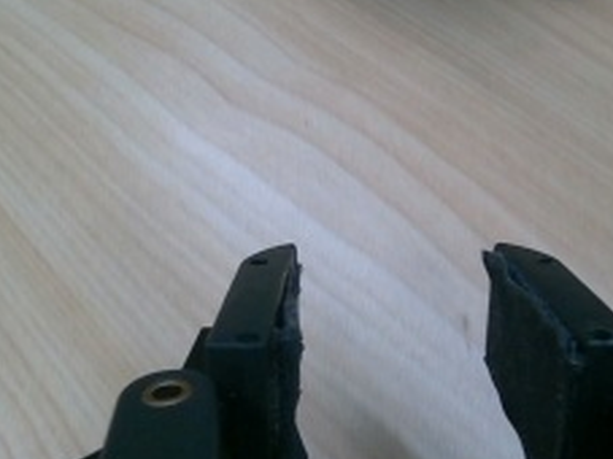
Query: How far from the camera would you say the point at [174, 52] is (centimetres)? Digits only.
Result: 19.1
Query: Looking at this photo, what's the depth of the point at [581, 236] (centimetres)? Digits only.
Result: 15.9
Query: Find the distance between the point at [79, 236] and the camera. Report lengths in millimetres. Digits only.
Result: 158
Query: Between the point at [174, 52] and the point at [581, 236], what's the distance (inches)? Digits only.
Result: 5.3
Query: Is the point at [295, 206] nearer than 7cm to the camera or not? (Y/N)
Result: N
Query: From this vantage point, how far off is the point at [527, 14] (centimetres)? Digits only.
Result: 21.1
